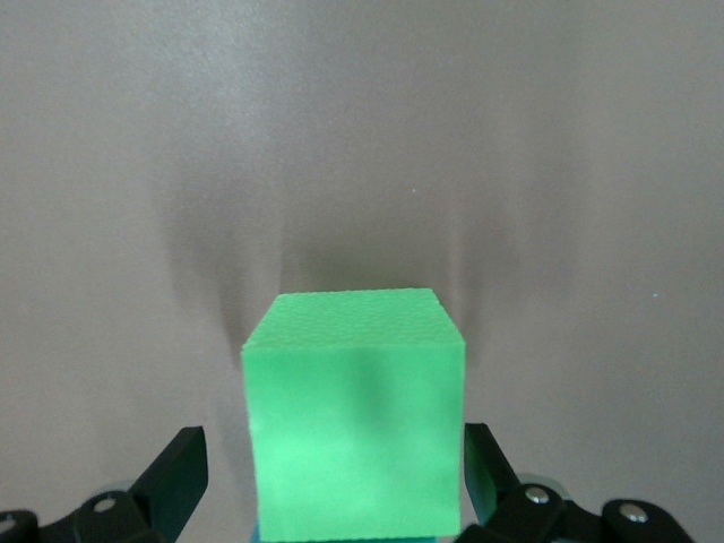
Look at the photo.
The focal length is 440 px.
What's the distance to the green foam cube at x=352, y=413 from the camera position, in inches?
4.5 in

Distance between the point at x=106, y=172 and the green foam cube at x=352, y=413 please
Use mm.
130 mm

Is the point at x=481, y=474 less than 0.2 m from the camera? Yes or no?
yes

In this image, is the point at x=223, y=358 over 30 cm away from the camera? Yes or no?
no

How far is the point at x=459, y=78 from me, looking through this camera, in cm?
15.7 cm

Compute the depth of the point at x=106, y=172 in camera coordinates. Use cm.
16.4 cm

